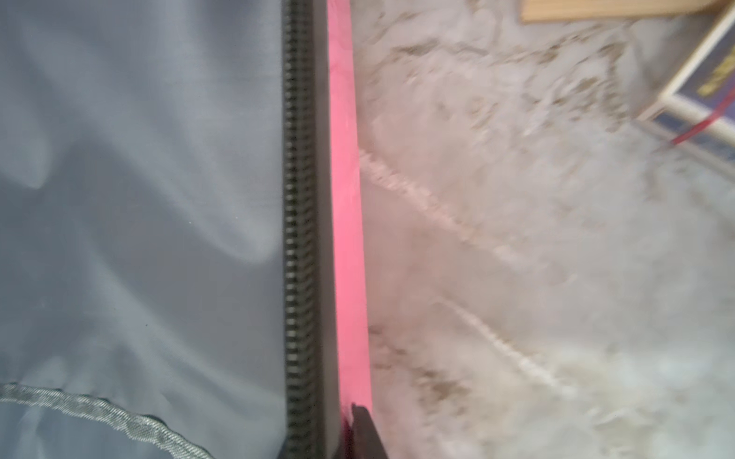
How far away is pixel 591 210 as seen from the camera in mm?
164

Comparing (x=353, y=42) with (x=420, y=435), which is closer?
(x=420, y=435)

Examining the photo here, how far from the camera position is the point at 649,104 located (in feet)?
0.523

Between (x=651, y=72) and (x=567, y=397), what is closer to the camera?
(x=567, y=397)

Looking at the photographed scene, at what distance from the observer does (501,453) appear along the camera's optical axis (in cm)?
15.0

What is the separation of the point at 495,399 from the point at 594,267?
74 mm

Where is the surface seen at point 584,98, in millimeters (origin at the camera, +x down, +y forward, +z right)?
(-60, 175, 107)

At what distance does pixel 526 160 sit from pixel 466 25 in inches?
3.24

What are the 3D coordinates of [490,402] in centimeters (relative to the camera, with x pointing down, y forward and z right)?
(7.7, 15.5, 5.7)

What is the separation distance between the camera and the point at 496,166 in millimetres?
175

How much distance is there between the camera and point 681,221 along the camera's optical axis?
0.158 m

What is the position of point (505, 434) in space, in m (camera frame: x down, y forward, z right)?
(0.089, 0.151, 0.063)

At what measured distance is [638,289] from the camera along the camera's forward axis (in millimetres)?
155

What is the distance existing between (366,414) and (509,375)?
0.316 feet

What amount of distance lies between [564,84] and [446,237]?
0.093 m

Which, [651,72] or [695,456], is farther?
[651,72]

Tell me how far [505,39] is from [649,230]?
4.51 inches

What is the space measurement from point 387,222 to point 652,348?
12.6 cm

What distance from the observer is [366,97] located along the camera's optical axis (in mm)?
195

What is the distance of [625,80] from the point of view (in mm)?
173

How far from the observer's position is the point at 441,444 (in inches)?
6.06
